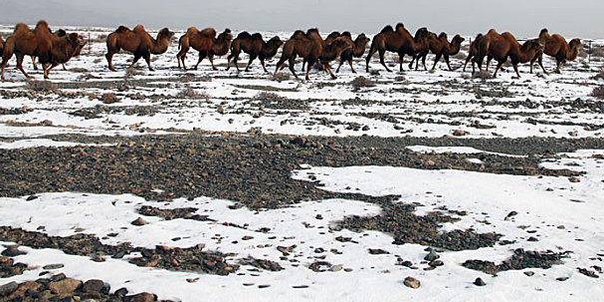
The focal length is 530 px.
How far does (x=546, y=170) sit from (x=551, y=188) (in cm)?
108

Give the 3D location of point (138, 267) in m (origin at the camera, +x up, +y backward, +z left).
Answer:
(-0.77, -3.45, 1.08)

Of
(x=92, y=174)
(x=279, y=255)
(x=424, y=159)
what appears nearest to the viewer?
(x=279, y=255)

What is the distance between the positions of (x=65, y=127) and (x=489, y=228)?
8.27 metres

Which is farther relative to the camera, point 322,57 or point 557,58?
point 557,58

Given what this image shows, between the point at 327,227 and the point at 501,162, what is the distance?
4.04m

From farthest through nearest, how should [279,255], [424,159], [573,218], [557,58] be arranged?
[557,58], [424,159], [573,218], [279,255]

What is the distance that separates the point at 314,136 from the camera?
9898 millimetres

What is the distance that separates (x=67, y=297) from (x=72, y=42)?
52.6 feet

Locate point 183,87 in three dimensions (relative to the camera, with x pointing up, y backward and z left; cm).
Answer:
(189, -1562, 352)

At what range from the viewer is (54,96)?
1281cm

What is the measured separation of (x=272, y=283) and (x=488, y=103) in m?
12.2

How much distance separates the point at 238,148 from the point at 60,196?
309 centimetres

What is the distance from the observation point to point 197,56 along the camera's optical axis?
3212 centimetres

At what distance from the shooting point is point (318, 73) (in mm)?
22714

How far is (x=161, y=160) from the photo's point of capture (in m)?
6.67

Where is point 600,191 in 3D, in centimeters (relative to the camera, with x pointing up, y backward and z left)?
(-44, -579, -322)

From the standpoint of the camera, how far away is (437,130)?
10.5m

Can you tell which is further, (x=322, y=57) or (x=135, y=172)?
(x=322, y=57)

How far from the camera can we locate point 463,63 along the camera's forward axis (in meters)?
29.8

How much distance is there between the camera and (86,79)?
17.3 meters

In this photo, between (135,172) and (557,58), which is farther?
(557,58)

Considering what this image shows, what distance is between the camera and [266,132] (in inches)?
402
